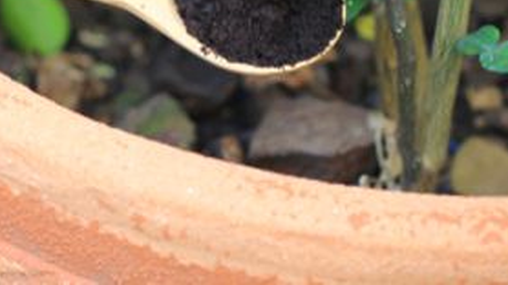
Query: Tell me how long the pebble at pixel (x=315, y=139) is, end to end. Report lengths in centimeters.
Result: It's 4.4 cm long.
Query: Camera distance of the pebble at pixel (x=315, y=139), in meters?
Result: Somewhere near 0.733 m.
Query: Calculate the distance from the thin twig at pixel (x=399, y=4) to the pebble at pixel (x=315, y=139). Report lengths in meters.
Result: About 0.113 m apart.
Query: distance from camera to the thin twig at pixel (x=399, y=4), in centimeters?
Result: Approximately 63.3 cm.
